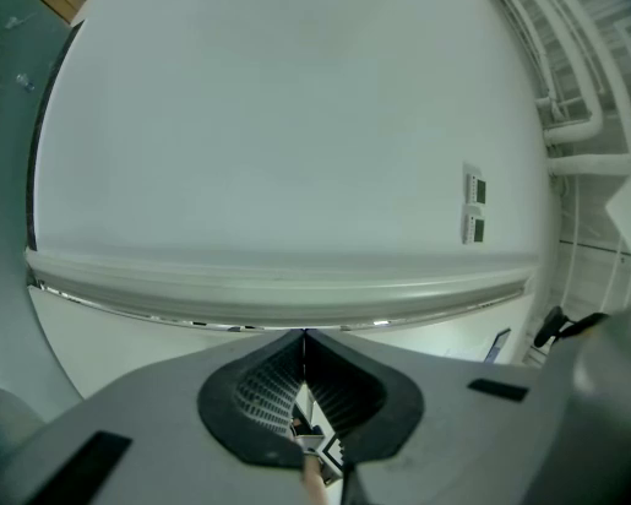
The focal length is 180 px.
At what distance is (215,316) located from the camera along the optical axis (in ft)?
1.181

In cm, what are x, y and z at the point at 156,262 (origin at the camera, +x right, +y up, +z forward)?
(-35.0, -3.0, 32.8)

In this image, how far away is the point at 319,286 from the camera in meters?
0.386

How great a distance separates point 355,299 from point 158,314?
0.449m

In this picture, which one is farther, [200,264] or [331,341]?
[200,264]

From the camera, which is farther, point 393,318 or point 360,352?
point 393,318

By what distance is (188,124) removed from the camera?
0.286 m

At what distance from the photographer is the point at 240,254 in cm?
36.2

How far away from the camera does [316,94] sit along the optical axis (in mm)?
322

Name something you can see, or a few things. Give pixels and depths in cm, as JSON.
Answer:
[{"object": "pale wall", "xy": [275, 104], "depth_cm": 31.2}]

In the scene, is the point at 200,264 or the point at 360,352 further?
the point at 200,264

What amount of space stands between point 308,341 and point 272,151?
0.353m

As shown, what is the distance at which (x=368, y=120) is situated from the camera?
1.159 feet

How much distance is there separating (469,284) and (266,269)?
0.592 meters

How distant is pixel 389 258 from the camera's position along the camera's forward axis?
42.5 centimetres

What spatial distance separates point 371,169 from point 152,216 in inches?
19.49

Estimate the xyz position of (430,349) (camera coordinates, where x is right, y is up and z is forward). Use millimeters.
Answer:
(334, -285, 468)

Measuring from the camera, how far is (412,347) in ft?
1.468
